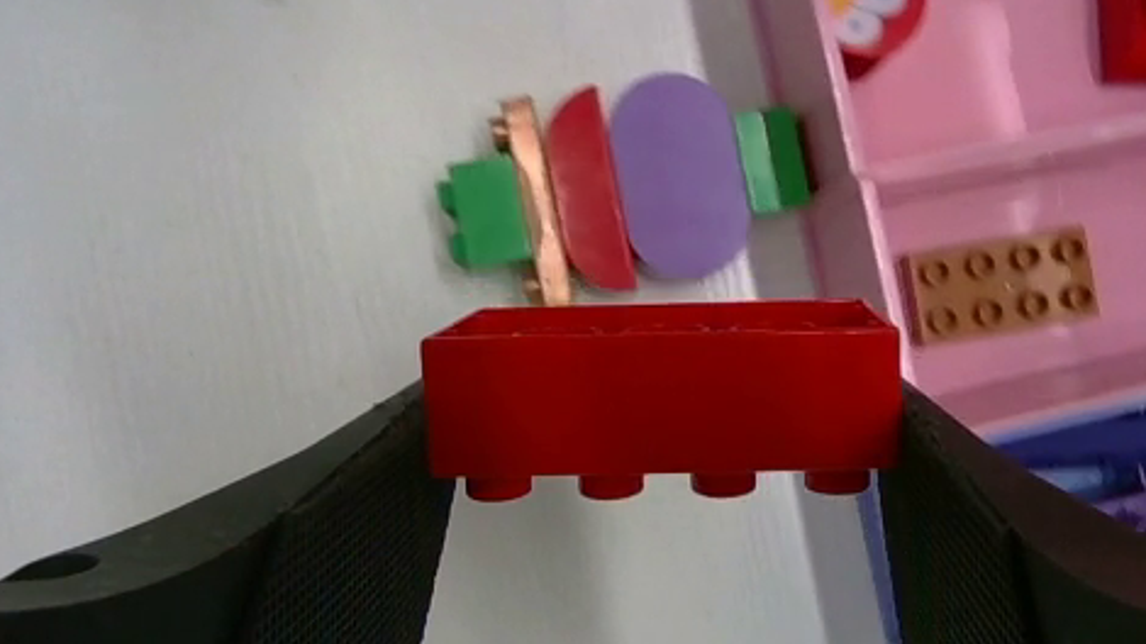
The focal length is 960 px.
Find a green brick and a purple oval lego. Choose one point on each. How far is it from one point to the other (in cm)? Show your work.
Green brick: at (481, 193), depth ≈ 28.2 cm
Purple oval lego: at (671, 125), depth ≈ 29.0 cm
Difference in the image plane ≈ 6.0 cm
Depth difference = 29.0 − 28.2 = 0.8 cm
Total distance = √(difference in the image plane² + depth difference²) = √(6.0² + 0.8²) = 6.1 cm
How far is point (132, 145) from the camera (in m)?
0.300
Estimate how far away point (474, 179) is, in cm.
28.2
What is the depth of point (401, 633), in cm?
12.0
